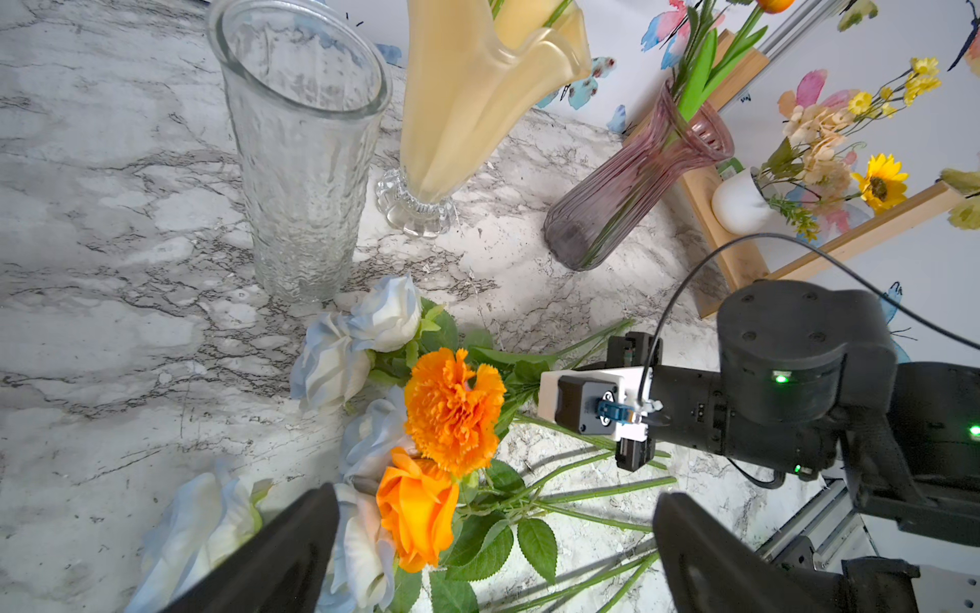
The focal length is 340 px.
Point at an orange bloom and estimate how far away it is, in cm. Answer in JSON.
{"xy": [454, 414], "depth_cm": 18.5}
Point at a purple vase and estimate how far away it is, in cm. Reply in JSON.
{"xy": [604, 207], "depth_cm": 39.3}
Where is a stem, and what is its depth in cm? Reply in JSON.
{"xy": [549, 507], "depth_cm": 33.2}
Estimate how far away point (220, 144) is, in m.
0.33
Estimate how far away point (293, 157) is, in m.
0.17
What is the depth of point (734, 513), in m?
0.46
